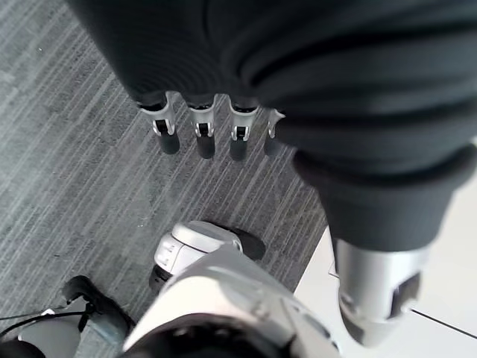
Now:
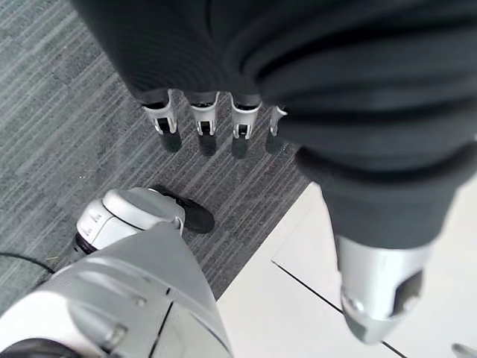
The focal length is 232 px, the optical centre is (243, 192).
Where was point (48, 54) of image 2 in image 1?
[92, 121]
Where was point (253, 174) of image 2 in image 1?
[289, 192]
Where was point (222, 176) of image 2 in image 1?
[262, 199]
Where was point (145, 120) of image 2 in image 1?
[184, 163]
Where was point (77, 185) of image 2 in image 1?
[137, 233]
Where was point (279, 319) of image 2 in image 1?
hidden
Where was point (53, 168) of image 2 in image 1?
[113, 222]
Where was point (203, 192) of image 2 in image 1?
[247, 217]
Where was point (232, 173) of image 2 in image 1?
[271, 195]
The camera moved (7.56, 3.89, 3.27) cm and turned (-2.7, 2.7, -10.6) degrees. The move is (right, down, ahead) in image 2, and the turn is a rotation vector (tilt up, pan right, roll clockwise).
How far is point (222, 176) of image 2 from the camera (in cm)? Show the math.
Same point in image 1: (262, 199)
Lens distortion: small
Corrected for the turn = (262, 199) rotated by (2.7, -2.7, 10.6) degrees = (250, 190)
Parallax in x = 250 − 222 = 28 px
Pixels from centre = 250 − 243 = 7 px
Depth = (focal length × move right − pixels from centre × move ahead) ÷ parallax = (232 × 7.56 − 7 × 3.27) ÷ 28 = (1753.92 − 22.89) ÷ 28 = 1731.03 ÷ 28 = 61.8 cm
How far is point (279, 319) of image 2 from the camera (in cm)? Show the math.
Same point in image 1: hidden, so can't triangulate
Depth ≈ 40.2 cm
